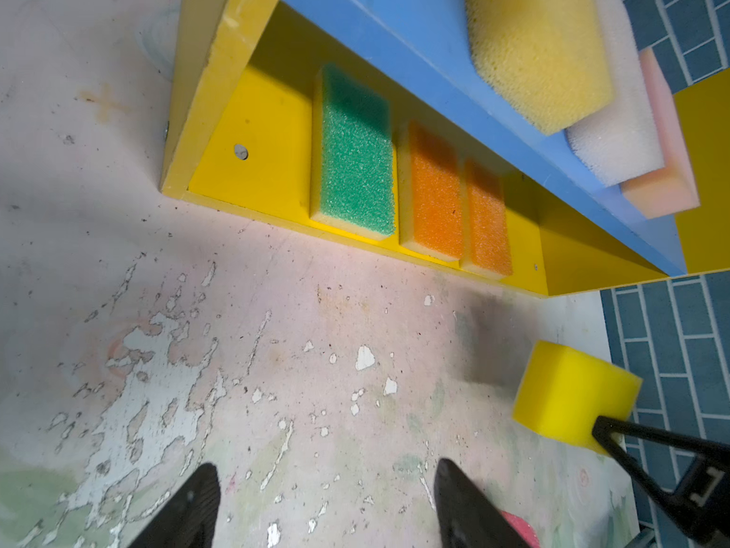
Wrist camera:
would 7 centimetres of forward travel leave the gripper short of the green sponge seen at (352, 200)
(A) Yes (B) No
A
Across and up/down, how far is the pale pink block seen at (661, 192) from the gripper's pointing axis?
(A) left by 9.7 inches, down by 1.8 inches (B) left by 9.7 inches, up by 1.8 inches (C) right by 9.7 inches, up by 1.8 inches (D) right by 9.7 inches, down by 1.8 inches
C
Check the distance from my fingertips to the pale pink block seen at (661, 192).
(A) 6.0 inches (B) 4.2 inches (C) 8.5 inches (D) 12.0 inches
D
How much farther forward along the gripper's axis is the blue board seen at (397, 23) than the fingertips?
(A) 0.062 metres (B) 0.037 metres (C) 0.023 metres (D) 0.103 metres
A
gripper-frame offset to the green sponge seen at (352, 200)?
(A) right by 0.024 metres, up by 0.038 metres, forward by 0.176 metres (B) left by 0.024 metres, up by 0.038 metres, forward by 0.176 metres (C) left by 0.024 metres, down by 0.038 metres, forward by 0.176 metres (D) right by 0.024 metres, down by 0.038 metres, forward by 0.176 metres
A
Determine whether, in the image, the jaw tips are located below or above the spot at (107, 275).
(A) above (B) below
B
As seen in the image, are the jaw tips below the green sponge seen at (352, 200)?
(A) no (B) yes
B
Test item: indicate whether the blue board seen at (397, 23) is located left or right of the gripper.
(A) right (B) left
A
